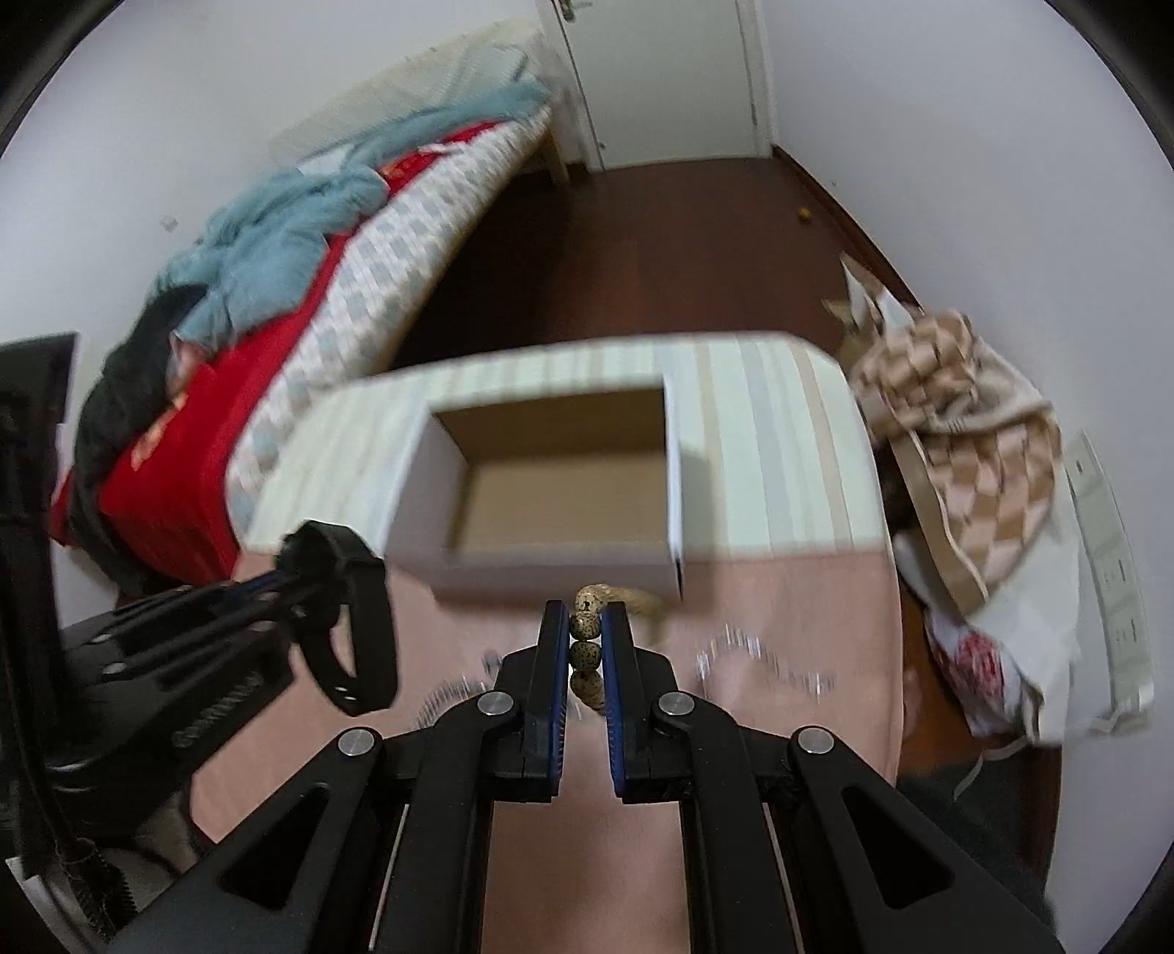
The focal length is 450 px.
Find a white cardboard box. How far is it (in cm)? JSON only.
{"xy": [540, 498], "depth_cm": 33.4}
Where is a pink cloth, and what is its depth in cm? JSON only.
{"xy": [593, 846], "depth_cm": 20.3}
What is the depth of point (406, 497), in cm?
28.7
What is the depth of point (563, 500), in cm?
32.8
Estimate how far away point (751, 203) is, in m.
1.379
